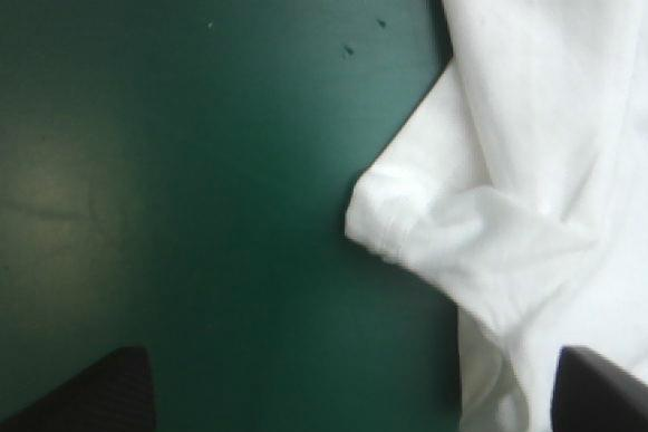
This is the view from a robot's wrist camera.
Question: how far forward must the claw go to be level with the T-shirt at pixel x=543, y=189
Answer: about 6.2 centimetres

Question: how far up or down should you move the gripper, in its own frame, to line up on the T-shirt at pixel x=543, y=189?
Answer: up: 2.7 centimetres

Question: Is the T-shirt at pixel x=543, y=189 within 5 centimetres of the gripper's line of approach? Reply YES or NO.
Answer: NO

